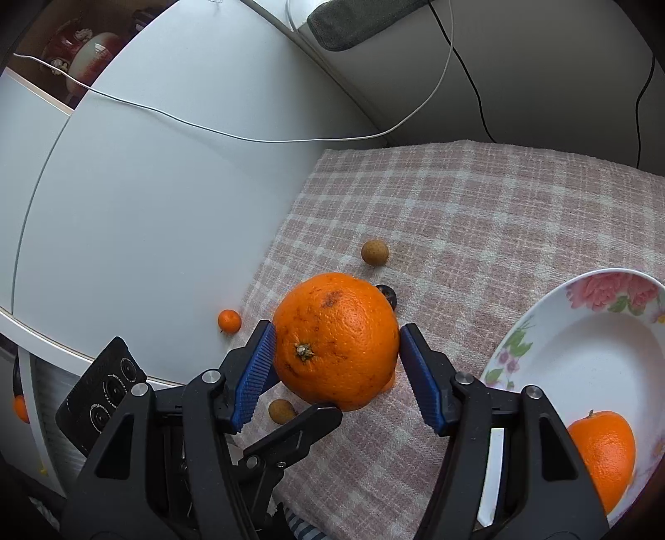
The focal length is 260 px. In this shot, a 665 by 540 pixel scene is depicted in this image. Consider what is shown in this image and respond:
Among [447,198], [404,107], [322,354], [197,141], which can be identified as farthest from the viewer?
[404,107]

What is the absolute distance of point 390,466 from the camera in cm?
15.1

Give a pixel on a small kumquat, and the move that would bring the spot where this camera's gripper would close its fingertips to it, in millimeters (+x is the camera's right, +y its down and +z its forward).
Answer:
(230,321), offset (-159, 52, 228)

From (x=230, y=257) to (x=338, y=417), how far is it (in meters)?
0.319

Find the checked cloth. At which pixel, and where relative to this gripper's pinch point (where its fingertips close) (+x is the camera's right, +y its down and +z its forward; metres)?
(499, 216), offset (0.137, -0.075, 0.052)

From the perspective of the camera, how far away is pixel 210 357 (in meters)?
0.378

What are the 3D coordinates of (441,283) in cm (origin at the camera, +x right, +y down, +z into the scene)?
(8.8, 1.7, 19.7)

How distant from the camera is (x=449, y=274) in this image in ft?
0.639

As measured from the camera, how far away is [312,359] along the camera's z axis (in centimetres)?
10.2

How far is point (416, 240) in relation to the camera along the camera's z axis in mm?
229

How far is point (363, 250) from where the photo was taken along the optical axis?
0.801ft

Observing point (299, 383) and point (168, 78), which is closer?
point (299, 383)

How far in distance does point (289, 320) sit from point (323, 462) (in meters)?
0.175

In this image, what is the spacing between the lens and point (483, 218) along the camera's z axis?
191mm

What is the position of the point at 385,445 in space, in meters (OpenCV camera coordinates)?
(0.041, 0.146, 0.163)

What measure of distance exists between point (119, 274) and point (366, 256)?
32.7cm

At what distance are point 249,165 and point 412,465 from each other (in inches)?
16.13

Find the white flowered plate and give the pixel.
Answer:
(582,316)

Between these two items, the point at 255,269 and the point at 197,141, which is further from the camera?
the point at 255,269

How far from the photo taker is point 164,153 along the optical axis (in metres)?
0.265
